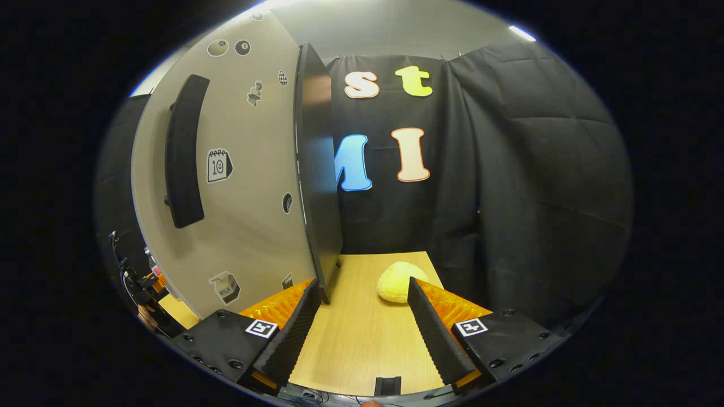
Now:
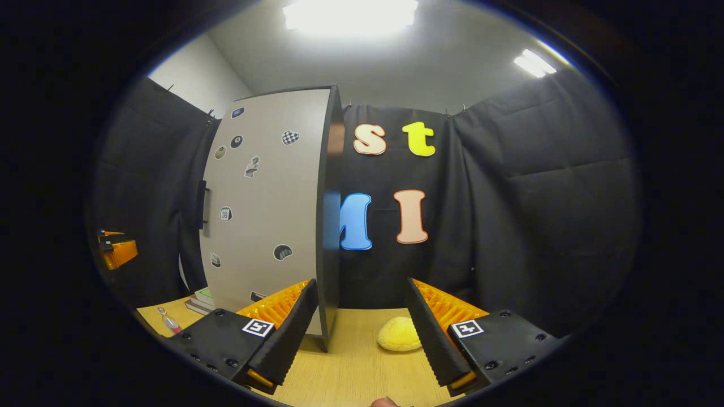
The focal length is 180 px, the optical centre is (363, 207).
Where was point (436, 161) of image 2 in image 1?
[435, 100]
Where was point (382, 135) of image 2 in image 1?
[374, 80]
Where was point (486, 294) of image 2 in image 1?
[493, 240]
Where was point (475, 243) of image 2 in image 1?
[481, 184]
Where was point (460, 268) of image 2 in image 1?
[465, 210]
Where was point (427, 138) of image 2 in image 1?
[423, 80]
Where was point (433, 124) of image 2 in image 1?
[428, 68]
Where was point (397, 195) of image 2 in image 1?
[394, 134]
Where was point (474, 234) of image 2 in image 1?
[479, 174]
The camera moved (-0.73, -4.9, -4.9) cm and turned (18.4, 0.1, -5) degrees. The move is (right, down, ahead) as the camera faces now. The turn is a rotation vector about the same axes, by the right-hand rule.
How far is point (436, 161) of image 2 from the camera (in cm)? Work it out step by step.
Match in image 1: (435, 100)
Lens distortion: too large to triangulate
Depth by eye ≈ 99.7 cm
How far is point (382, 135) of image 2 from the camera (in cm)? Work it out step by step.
Match in image 1: (374, 80)
Lens distortion: too large to triangulate
Depth by eye ≈ 101.7 cm
